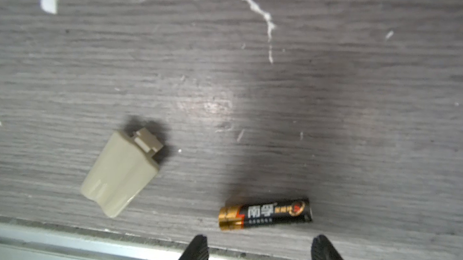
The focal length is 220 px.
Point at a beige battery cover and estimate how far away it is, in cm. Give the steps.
Position in the image: (125, 167)
Edges: (102, 151), (143, 187)
Size in the image = √((143 - 102)² + (187 - 151)²) = 55 px
Actual size ≈ 2.3 cm
Depth = focal length × actual size / size in the image = 220 × 2.3 / 55 = 9.2 cm
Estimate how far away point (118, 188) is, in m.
0.107
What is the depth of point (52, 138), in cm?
10.9
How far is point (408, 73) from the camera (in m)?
0.076
